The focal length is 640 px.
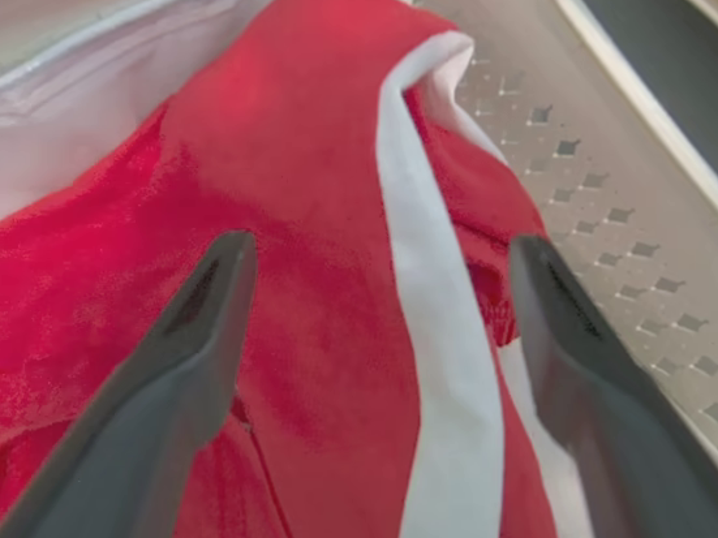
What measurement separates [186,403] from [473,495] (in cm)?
7.6

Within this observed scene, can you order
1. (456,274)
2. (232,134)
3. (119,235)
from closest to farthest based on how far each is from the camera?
(456,274) < (232,134) < (119,235)

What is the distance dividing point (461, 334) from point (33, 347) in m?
0.107

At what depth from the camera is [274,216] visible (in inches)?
5.61

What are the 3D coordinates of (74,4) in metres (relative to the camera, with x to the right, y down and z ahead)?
(-0.064, -0.060, 0.139)

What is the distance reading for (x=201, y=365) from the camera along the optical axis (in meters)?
0.083

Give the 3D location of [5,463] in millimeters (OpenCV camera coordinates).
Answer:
(-83, 46, 154)

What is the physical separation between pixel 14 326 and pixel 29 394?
1.8 cm

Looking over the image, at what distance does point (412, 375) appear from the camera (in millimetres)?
134

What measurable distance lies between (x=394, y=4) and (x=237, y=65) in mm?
40

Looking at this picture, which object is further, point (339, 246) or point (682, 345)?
point (682, 345)

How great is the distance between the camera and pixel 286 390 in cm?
14.3

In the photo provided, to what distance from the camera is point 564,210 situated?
0.196m

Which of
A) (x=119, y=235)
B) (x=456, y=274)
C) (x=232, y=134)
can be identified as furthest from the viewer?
(x=119, y=235)

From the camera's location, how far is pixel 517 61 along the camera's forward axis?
0.173 metres

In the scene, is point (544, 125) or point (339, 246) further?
point (544, 125)

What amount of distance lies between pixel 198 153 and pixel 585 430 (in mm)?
113

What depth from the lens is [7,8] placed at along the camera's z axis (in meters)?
0.128

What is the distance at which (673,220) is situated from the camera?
0.557ft

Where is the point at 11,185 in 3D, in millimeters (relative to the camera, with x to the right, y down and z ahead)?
(-90, -22, 163)

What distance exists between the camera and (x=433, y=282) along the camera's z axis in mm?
128

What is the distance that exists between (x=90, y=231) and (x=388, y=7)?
9.8 cm

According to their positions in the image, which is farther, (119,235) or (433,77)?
(119,235)
